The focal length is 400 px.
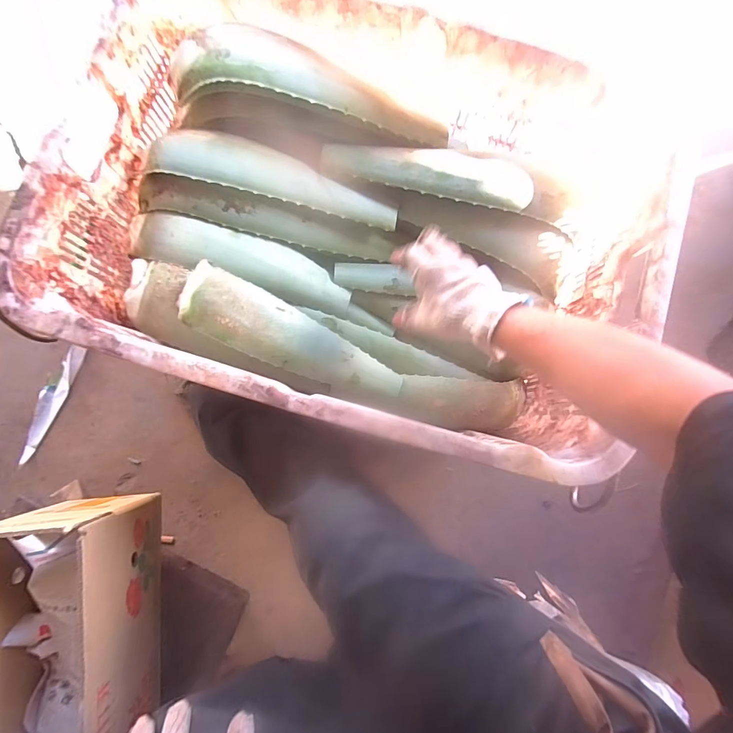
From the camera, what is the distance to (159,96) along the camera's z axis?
54.6 centimetres

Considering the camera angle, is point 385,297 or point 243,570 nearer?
point 385,297

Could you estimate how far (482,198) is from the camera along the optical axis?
0.532 meters

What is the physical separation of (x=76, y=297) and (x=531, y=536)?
2.754 ft

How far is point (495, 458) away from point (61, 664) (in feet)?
2.093

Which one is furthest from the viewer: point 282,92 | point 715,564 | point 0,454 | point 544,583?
point 0,454

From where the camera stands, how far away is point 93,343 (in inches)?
15.53

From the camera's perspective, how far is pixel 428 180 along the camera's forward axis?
0.533 m

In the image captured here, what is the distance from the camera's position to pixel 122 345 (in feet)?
1.304

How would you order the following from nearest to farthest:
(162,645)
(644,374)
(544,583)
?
(644,374), (162,645), (544,583)

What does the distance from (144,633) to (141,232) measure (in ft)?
1.815

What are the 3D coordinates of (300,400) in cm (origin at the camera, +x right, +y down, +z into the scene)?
(-6.5, 3.4, 39.2)

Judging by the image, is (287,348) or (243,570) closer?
(287,348)

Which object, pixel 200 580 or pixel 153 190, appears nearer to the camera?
pixel 153 190

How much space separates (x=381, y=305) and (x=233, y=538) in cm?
50.0

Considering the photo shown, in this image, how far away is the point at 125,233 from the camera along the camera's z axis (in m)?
0.559

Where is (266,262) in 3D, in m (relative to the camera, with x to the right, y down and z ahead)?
(-0.136, -0.141, 0.541)

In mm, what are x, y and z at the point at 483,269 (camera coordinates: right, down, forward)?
(131, -108, 443)

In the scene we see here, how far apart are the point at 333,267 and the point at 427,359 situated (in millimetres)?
198

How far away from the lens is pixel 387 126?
1.780ft

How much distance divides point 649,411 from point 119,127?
2.133 ft

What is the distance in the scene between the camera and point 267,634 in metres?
0.695

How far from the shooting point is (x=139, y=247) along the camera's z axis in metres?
0.554
